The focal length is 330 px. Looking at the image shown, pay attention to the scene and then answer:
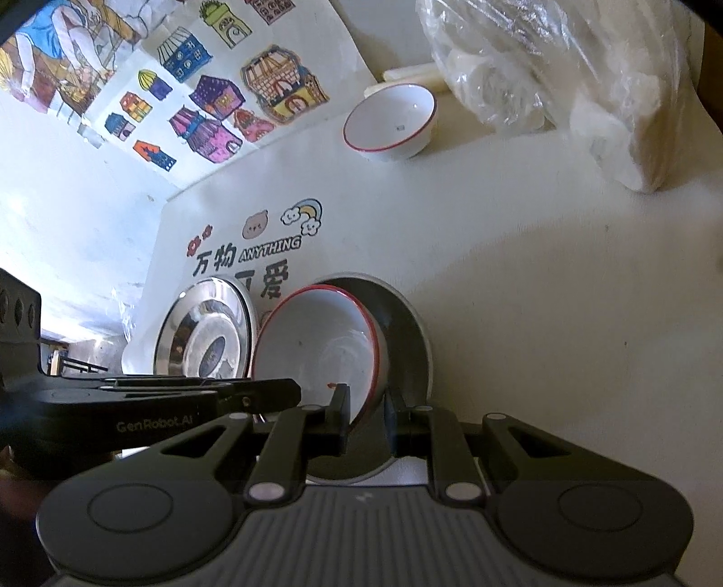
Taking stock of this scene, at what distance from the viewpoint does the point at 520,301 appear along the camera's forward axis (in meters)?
0.200

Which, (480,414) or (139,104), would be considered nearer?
(480,414)

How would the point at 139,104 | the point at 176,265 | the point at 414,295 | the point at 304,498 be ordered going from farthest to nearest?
1. the point at 176,265
2. the point at 139,104
3. the point at 414,295
4. the point at 304,498

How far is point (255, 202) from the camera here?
1.210ft

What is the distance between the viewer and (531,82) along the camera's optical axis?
0.582 feet

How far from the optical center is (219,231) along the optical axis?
0.391 metres

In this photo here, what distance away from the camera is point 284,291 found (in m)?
0.303

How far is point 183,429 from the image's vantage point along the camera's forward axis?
0.380ft

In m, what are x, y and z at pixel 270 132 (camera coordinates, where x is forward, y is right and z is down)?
(0.383, -0.124, -0.234)

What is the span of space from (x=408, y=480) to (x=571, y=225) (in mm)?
198

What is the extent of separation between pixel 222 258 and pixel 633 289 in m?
0.400

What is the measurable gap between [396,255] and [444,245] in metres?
0.038

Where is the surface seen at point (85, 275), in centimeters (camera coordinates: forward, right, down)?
(87.4, -99.0, -12.9)

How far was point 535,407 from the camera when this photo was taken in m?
0.178

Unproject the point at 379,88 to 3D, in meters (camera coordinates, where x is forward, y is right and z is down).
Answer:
(0.297, 0.015, -0.234)

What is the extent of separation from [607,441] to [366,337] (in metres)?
0.158

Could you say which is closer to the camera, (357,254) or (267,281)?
(357,254)

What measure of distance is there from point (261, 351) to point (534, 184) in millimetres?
221

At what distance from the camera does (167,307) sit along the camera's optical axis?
1.337ft

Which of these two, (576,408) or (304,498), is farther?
(576,408)

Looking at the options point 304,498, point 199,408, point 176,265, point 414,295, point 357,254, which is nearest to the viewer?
point 304,498

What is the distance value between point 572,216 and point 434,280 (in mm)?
111

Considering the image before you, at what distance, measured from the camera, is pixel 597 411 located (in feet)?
0.516
